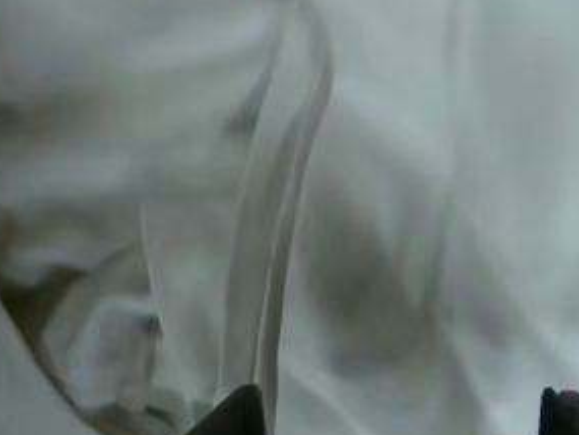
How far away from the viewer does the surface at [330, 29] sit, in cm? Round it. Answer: Close to 12 cm.
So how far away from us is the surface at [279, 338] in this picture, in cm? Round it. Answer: Roughly 14 cm from the viewpoint.
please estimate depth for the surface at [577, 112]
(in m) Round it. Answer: It's about 0.11 m away.
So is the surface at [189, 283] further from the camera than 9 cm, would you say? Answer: Yes.
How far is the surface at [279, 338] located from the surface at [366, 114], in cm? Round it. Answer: It's about 5 cm.
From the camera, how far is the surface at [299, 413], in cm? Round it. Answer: It's roughly 15 cm from the lens.
